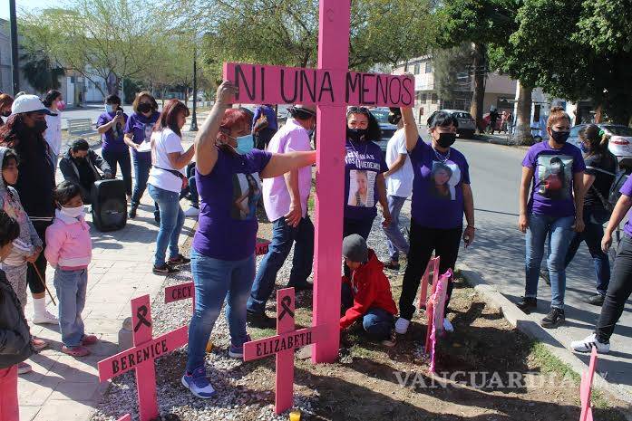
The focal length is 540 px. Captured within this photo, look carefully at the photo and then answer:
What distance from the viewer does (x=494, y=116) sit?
33656 mm

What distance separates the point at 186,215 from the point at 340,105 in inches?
216

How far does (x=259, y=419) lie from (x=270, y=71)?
2.02 m

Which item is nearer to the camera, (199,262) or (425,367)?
(199,262)

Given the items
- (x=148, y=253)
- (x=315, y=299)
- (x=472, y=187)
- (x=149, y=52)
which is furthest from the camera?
(x=149, y=52)

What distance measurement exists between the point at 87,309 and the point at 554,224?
4.13 m

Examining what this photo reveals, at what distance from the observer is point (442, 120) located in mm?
3982

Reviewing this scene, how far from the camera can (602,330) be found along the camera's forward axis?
4.07 meters

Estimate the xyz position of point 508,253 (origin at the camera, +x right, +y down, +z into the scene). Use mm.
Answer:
(2580, 572, 7223)

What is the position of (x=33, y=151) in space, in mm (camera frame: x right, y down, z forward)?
(-2158, -450, 4105)

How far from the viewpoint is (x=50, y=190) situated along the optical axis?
4.18 meters

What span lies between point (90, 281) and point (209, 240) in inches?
112

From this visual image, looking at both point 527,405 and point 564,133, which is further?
point 564,133

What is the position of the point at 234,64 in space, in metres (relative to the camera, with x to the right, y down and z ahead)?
(-0.46, -0.83, 3.04)

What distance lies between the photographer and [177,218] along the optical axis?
573cm

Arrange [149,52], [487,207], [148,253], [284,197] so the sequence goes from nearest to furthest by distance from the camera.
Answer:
1. [284,197]
2. [148,253]
3. [487,207]
4. [149,52]

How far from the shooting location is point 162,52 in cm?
2061

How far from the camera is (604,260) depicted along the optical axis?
5168 mm

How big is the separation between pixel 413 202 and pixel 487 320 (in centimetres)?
135

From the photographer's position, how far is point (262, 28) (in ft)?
32.8

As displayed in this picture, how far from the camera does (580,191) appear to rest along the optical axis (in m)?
4.62

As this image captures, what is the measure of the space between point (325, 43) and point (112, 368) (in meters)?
2.21

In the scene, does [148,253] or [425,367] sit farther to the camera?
[148,253]
